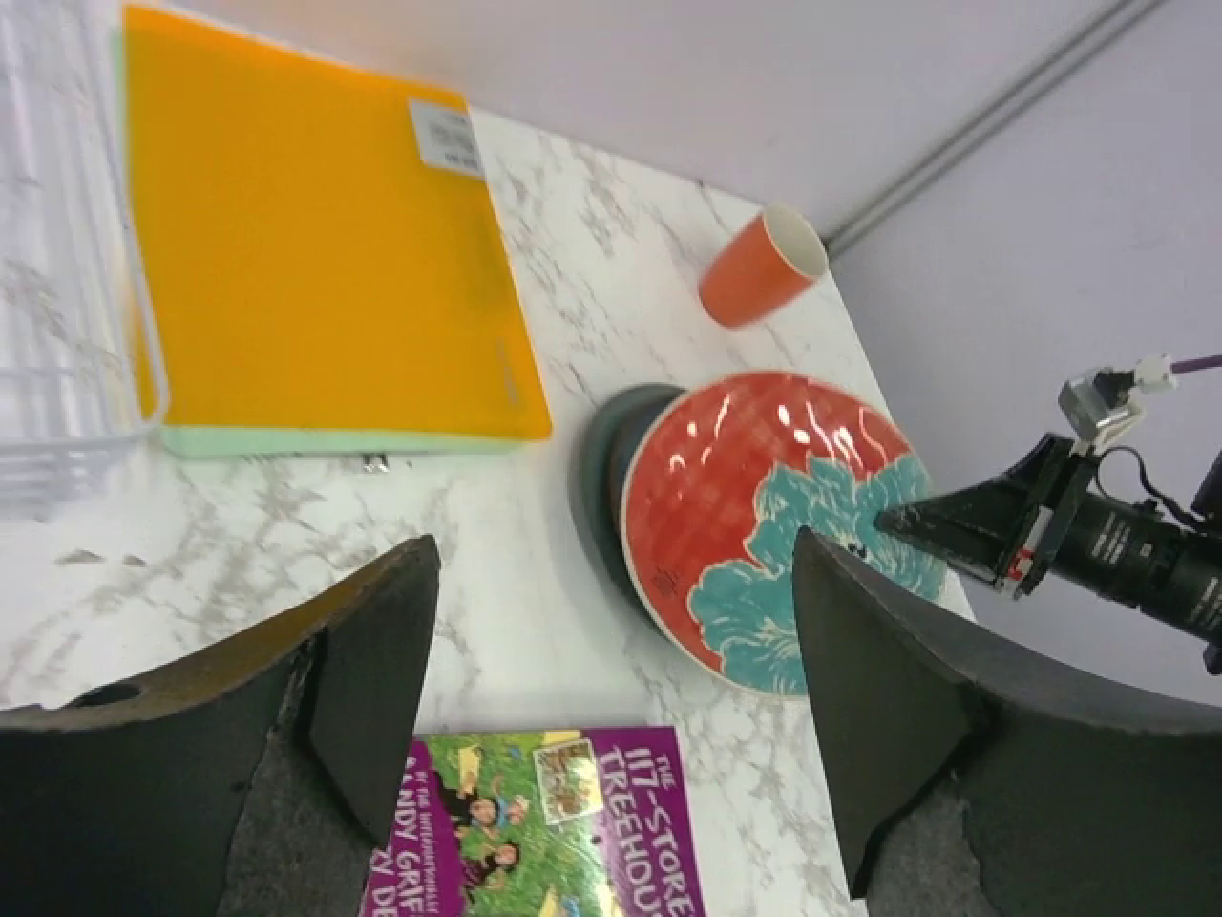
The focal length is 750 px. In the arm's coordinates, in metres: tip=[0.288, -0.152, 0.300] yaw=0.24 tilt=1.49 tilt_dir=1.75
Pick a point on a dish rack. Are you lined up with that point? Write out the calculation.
Dish rack: pixel (79, 329)
Going straight down, the gripper lands at: (270, 786)
Offset right in the image ≈ -0.146 m
Offset up in the image ≈ 0.202 m
Image right, in the arm's axes = (cos(yaw), sin(yaw)) = (cos(0.24), sin(0.24)) = (0.971, 0.238)
Image up, in the arm's axes = (-sin(yaw), cos(yaw)) = (-0.238, 0.971)
Move = offset right × image right + offset up × image up = -0.146 × (0.971, 0.238) + 0.202 × (-0.238, 0.971) = (-0.190, 0.161) m
Target = tip + move = (0.288, -0.152) + (-0.190, 0.161) = (0.098, 0.009) m
Length of the move = √((-0.190)² + 0.161²) = 0.249 m
Lined up (within 0.02 m)? 0.249 ≥ 0.02, so no
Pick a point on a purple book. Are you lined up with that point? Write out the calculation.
Purple book: pixel (516, 822)
Going straight down, the gripper lands at: (270, 786)
Offset right in the image ≈ 0.118 m
Offset up in the image ≈ -0.008 m
Image right, in the arm's axes = (cos(yaw), sin(yaw)) = (cos(0.24), sin(0.24)) = (0.971, 0.238)
Image up, in the arm's axes = (-sin(yaw), cos(yaw)) = (-0.238, 0.971)
Move = offset right × image right + offset up × image up = 0.118 × (0.971, 0.238) + (-0.008) × (-0.238, 0.971) = (0.116, 0.020) m
Target = tip + move = (0.288, -0.152) + (0.116, 0.020) = (0.404, -0.132) m
Length of the move = √(0.116² + 0.020²) = 0.118 m
Lined up (within 0.02 m)? 0.118 ≥ 0.02, so no
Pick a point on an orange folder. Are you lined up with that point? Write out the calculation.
Orange folder: pixel (329, 268)
Going straight down, the gripper lands at: (270, 786)
Offset right in the image ≈ -0.043 m, after correcting for the viewing angle (in raw pixels, the point is right of the landing spot)
Offset up in the image ≈ 0.295 m
Image right, in the arm's axes = (cos(yaw), sin(yaw)) = (cos(0.24), sin(0.24)) = (0.971, 0.238)
Image up, in the arm's axes = (-sin(yaw), cos(yaw)) = (-0.238, 0.971)
Move = offset right × image right + offset up × image up = -0.043 × (0.971, 0.238) + 0.295 × (-0.238, 0.971) = (-0.112, 0.276) m
Target = tip + move = (0.288, -0.152) + (-0.112, 0.276) = (0.176, 0.124) m
Length of the move = √((-0.112)² + 0.276²) = 0.298 m
Lined up (within 0.02 m)? 0.298 ≥ 0.02, so no
